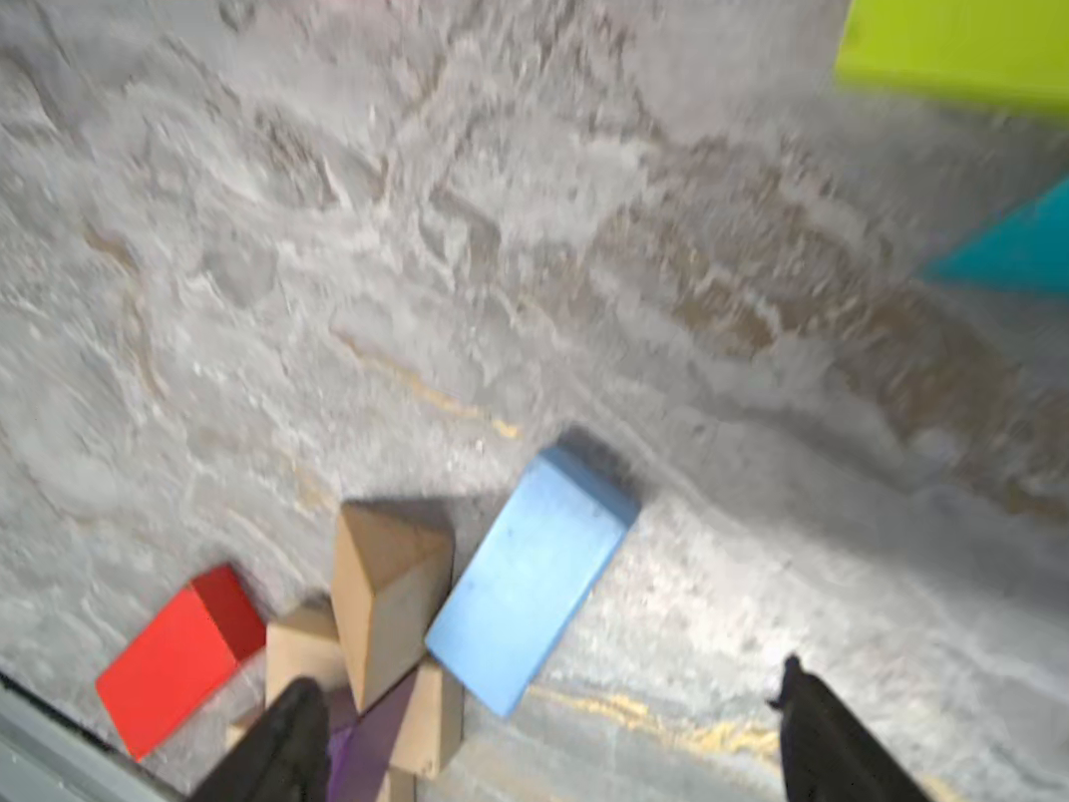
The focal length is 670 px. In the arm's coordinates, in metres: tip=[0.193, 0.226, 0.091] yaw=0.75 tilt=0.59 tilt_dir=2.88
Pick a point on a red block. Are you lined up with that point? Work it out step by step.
Red block: pixel (205, 632)
Going straight down, the gripper lands at: (670, 555)
Offset right in the image ≈ -0.142 m
Offset up in the image ≈ -0.033 m
Image right, in the arm's axes = (cos(yaw), sin(yaw)) = (cos(0.75), sin(0.75)) = (0.732, 0.682)
Image up, in the arm's axes = (-sin(yaw), cos(yaw)) = (-0.682, 0.732)
Move = offset right · image right + offset up · image up = -0.142 · (0.732, 0.682) + (-0.033) · (-0.682, 0.732) = (-0.081, -0.121) m
Target = tip + move = (0.193, 0.226) + (-0.081, -0.121) = (0.112, 0.105) m
Distance to move = √((-0.081)² + (-0.121)²) = 0.146 m
Lined up (within 0.02 m)? 0.146 ≥ 0.02, so no
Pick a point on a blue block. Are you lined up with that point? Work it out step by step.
Blue block: pixel (544, 554)
Going straight down, the gripper lands at: (670, 555)
Offset right in the image ≈ -0.029 m
Offset up in the image ≈ 0.001 m
Image right, in the arm's axes = (cos(yaw), sin(yaw)) = (cos(0.75), sin(0.75)) = (0.732, 0.682)
Image up, in the arm's axes = (-sin(yaw), cos(yaw)) = (-0.682, 0.732)
Move = offset right · image right + offset up · image up = -0.029 · (0.732, 0.682) + 0.001 · (-0.682, 0.732) = (-0.022, -0.019) m
Target = tip + move = (0.193, 0.226) + (-0.022, -0.019) = (0.171, 0.207) m
Distance to move = √((-0.022)² + (-0.019)²) = 0.029 m
Lined up (within 0.02 m)? 0.029 ≥ 0.02, so no
